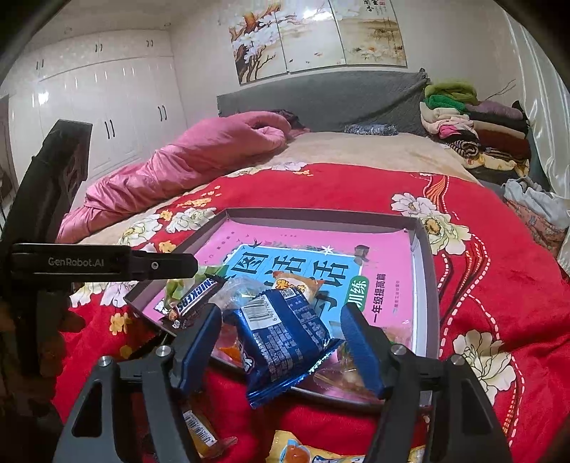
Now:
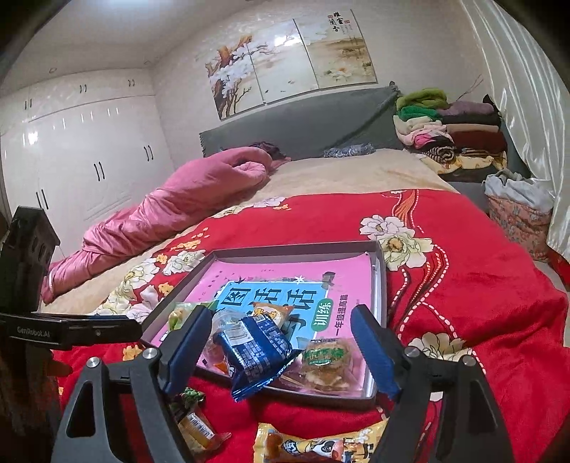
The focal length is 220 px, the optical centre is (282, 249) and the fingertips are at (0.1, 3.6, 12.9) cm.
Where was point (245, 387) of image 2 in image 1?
[266, 387]
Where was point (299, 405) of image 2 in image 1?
[333, 412]
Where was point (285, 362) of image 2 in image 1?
[321, 355]
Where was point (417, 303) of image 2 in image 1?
[464, 294]
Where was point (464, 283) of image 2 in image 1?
[506, 280]
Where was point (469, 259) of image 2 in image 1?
[507, 255]
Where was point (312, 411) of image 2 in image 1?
[349, 420]
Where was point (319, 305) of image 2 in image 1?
[352, 282]
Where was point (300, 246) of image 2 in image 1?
[327, 212]
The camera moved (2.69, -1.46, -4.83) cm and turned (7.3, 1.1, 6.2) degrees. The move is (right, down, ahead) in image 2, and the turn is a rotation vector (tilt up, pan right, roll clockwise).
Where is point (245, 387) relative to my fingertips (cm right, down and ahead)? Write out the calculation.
Match in image 1: (266, 387)
Lens distortion: too large to triangulate
Depth ≈ 14.5 cm
Right of the camera ≈ -2.9 cm
Down from the camera ≈ 10.8 cm
Offset = (right, down, depth) - fingertips = (-2.9, 10.8, 14.5) - (0.1, 3.6, 12.9) = (-3.0, 7.2, 1.6) cm
Between the fingers? no
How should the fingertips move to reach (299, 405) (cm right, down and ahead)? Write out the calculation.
Match in image 1: (333, 412)
Lens distortion: too large to triangulate
Depth ≈ 14.0 cm
Right of the camera ≈ 1.4 cm
Down from the camera ≈ 12.3 cm
Offset = (right, down, depth) - fingertips = (1.4, 12.3, 14.0) - (0.1, 3.6, 12.9) = (1.3, 8.7, 1.1) cm
Between the fingers? no
